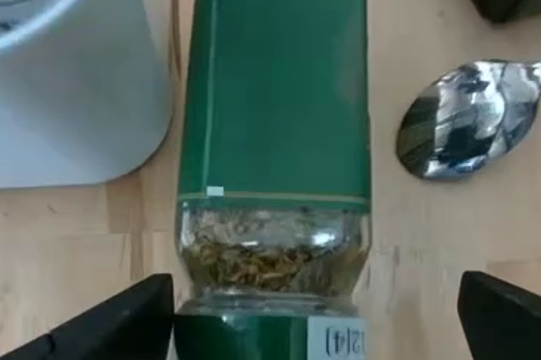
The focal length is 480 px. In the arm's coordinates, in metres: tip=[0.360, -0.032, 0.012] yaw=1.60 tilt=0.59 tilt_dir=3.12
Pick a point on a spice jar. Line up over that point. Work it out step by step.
Spice jar: pixel (275, 182)
Going straight down, the gripper lands at: (318, 291)
Gap right in the image ≈ -0.010 m
Gap up in the image ≈ 0.021 m
Image right, in the arm's axes = (cos(yaw), sin(yaw)) = (cos(1.60), sin(1.60)) = (-0.029, 1.000)
Image up, in the arm's axes = (-sin(yaw), cos(yaw)) = (-1.000, -0.029)
Move = gap right × image right + gap up × image up = -0.010 × (-0.029, 1.000) + 0.021 × (-1.000, -0.029) = (-0.021, -0.011) m
New position = tip + move = (0.360, -0.032) + (-0.021, -0.011) = (0.339, -0.043) m
Distance to move = √((-0.021)² + (-0.011)²) = 0.024 m
Lined up before moving (within 0.02 m)? 0.024 ≥ 0.02, so no
